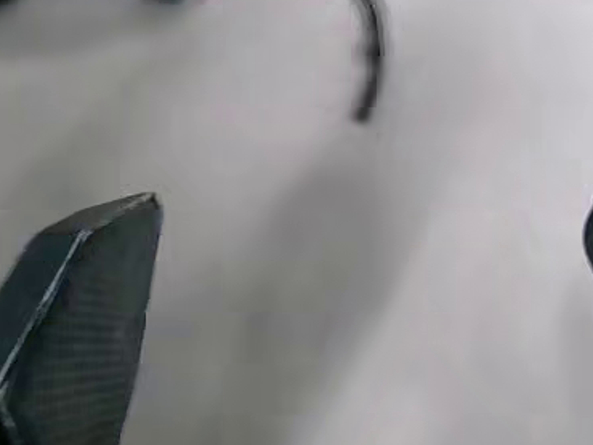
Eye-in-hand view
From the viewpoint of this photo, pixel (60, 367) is 67mm away.
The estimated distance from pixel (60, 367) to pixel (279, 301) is 86mm.
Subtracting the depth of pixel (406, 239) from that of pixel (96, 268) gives -89mm.
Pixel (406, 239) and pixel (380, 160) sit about 26mm from each other.
